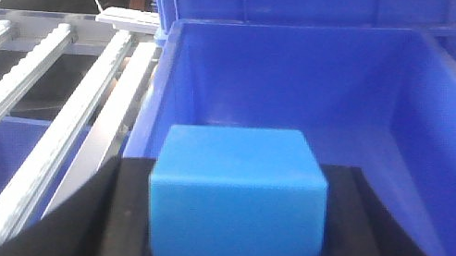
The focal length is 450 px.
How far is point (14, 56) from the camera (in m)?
1.244
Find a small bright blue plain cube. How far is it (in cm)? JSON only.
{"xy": [239, 194], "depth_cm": 8.7}
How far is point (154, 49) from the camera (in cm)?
96.1
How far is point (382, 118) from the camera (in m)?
0.691
